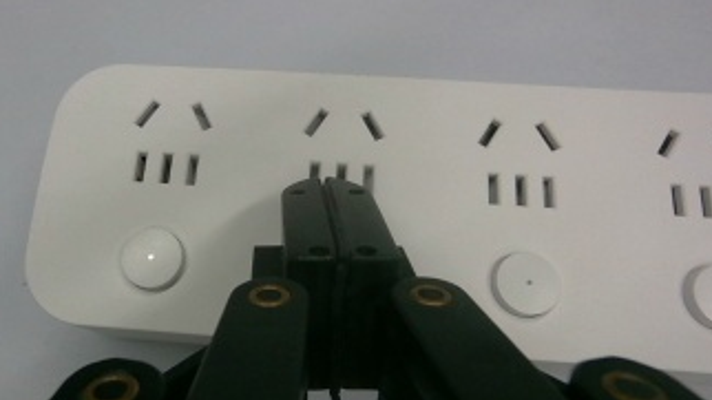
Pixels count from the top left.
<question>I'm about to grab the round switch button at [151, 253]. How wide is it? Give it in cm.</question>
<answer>1.5 cm or so.</answer>
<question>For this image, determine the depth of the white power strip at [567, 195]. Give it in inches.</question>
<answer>4.4 in, roughly.</answer>
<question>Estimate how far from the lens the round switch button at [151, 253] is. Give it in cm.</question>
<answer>11.0 cm.</answer>
